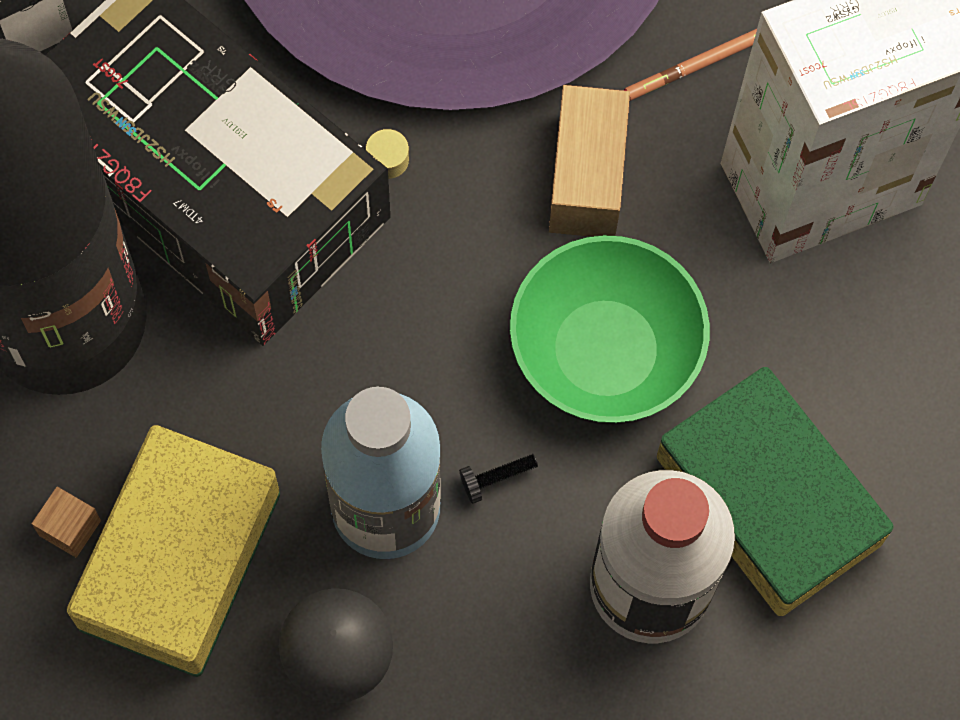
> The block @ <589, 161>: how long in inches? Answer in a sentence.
In real life, the block @ <589, 161> is about 3.1 inches long.
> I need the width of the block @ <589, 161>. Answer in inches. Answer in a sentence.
Width-wise, the block @ <589, 161> comes in at 1.4 inches.
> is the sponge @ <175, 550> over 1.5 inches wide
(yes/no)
yes
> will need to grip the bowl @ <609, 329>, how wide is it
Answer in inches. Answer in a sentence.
The bowl @ <609, 329> is approximately 4.1 inches in width.
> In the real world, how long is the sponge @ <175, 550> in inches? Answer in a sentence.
At full length, the sponge @ <175, 550> measures close to 4.3 inches.
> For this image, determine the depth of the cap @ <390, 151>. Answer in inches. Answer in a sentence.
The depth of the cap @ <390, 151> is 48.2 inches.
